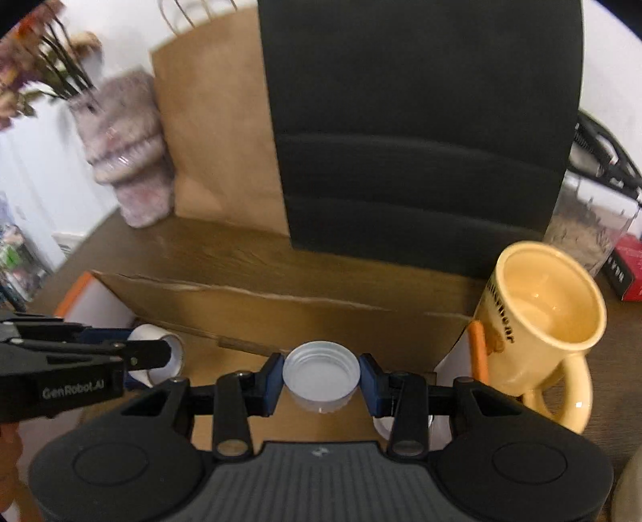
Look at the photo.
3D dist point <403, 497> to point <294, 247> = 30.1 cm
3D dist point <102, 322> to point <462, 359> = 30.7 cm
3D dist point <557, 380> to point <527, 157> = 16.3 cm
lens-to-point <557, 380> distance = 13.8 cm
point <294, 247> or point <527, 157> nearer camera = Point <527, 157>
point <102, 322> z distance from camera = 23.3 cm
depth to point <110, 110> = 26.0 cm
